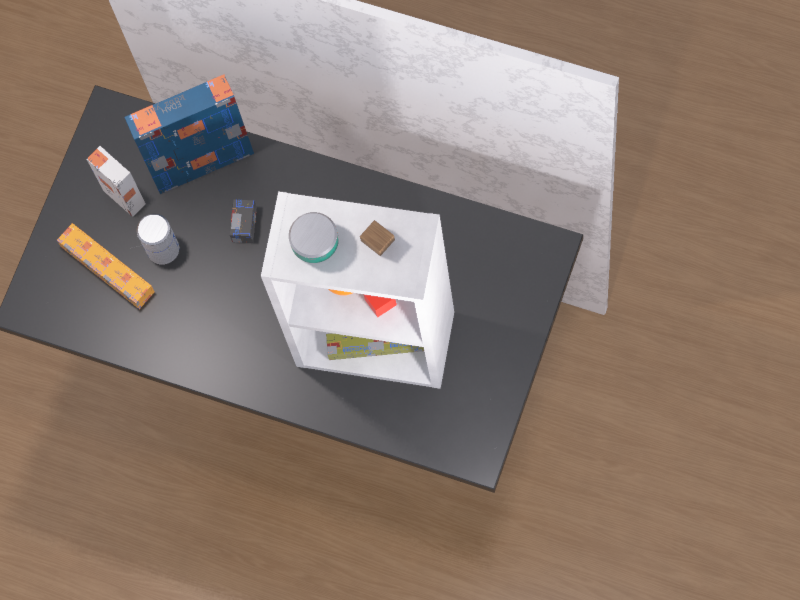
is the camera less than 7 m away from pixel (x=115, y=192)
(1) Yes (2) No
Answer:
(1)
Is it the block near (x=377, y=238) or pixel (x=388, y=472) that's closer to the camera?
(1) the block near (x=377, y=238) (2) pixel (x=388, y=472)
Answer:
(1)
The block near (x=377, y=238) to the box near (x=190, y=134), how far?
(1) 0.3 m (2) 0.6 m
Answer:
(2)
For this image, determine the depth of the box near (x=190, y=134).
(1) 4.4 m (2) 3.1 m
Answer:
(1)
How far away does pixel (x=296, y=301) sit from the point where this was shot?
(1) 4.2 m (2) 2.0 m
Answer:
(1)
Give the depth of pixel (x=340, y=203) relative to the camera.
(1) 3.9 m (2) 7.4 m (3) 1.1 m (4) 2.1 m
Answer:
(1)
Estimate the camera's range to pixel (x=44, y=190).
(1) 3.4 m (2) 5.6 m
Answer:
(2)
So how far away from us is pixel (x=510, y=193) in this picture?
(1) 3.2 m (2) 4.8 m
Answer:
(2)
